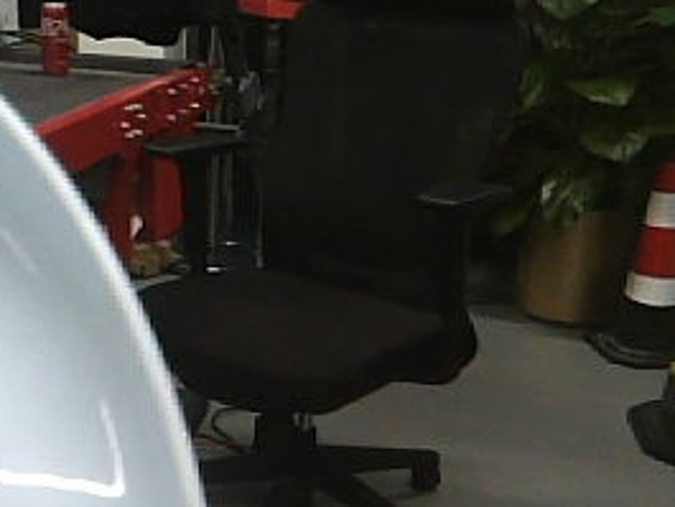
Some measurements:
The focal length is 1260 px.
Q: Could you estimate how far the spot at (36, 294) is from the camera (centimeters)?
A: I'd say 16.2 centimeters.
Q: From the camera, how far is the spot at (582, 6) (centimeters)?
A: Roughly 302.7 centimeters from the viewpoint.
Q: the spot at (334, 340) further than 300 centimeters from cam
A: no
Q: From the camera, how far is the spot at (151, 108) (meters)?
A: The spot at (151, 108) sits about 2.435 meters away.
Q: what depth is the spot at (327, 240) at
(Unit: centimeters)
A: Roughly 232.9 centimeters from the viewpoint.
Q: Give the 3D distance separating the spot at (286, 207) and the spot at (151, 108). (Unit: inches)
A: Looks like 13.2 inches.
